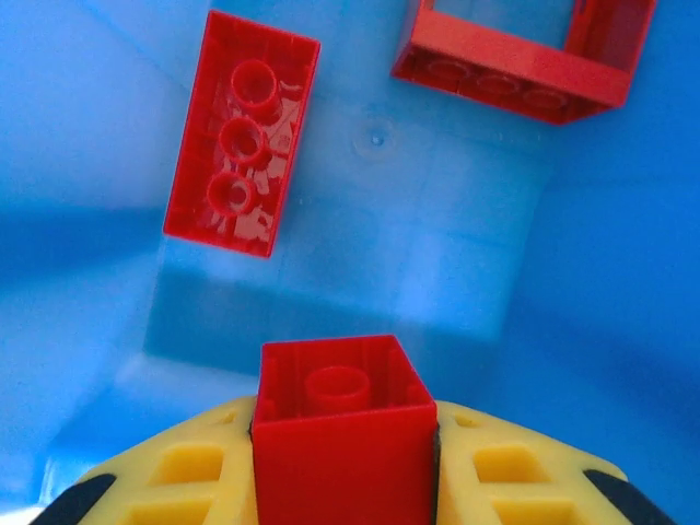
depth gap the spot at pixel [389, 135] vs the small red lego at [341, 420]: 8.0 cm
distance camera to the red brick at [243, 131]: 12.2 cm
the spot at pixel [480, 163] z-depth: 15.1 cm
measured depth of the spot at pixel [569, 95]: 12.8 cm
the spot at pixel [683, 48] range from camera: 11.0 cm
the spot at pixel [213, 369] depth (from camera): 15.4 cm
